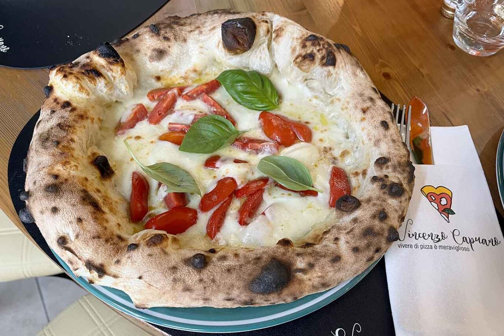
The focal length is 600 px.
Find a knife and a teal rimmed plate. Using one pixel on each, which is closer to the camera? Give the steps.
Knife: pixel (420, 132), depth ≈ 58.0 cm
Teal rimmed plate: pixel (219, 314), depth ≈ 46.2 cm
Compare the depths: 46.2 < 58.0
Answer: teal rimmed plate
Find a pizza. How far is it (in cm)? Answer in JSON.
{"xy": [216, 164], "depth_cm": 53.5}
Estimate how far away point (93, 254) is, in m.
0.454
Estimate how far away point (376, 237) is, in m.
0.468
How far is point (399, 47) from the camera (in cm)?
69.2
